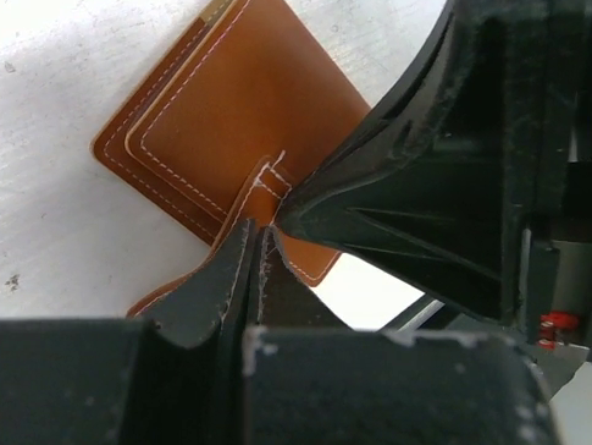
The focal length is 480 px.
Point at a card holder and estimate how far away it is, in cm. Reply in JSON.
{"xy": [238, 102], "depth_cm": 15.7}
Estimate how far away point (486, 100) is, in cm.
9.2
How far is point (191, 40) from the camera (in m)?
0.160
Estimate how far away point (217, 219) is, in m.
0.166
